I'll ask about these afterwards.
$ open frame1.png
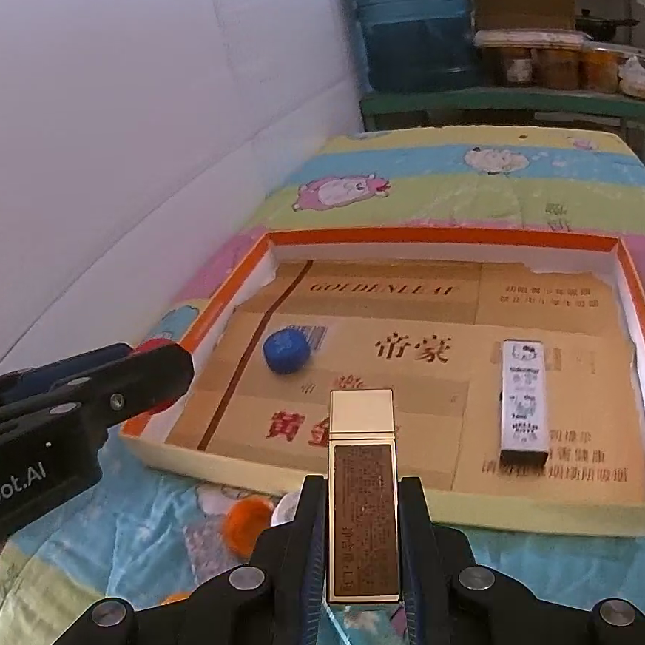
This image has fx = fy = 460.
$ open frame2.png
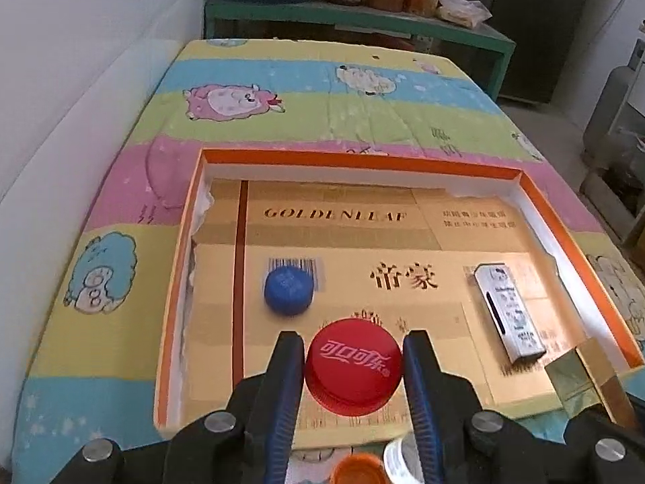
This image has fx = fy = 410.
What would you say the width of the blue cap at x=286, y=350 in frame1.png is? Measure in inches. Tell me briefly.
Maybe 1.2 inches.
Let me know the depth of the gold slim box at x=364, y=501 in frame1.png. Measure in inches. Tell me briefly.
Roughly 4.4 inches.
